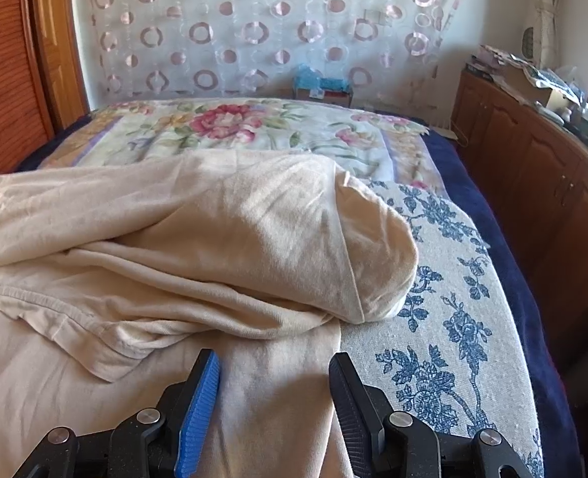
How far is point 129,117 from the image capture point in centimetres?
100.9

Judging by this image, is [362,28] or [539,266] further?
[362,28]

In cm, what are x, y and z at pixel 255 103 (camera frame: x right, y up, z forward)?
(-14.0, 52.9, 113.3)

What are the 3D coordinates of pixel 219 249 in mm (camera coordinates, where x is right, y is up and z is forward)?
(-32, -4, 134)

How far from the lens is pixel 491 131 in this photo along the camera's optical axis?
130.8cm

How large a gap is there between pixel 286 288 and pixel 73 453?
0.327 feet

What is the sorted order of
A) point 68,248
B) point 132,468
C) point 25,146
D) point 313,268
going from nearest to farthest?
point 132,468 → point 313,268 → point 68,248 → point 25,146

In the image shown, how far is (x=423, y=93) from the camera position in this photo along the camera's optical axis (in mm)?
1641

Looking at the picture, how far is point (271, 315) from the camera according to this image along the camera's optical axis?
0.13 metres

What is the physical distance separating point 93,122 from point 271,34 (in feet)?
3.63

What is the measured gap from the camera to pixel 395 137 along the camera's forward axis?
3.330 ft

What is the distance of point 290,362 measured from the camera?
0.395 feet

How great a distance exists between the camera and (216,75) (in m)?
1.67

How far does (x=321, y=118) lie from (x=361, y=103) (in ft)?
2.59

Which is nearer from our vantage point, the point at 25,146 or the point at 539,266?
the point at 25,146

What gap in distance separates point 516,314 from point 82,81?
2.47 meters

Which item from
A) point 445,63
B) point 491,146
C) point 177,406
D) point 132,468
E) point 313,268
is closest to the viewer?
point 132,468

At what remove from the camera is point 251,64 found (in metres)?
1.63

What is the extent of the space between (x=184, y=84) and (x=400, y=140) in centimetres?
139.8

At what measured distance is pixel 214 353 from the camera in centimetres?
11.0

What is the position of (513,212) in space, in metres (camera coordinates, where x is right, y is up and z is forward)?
(0.973, 0.149, 1.138)

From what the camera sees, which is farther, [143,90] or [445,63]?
[143,90]

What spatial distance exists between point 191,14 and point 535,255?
2075mm
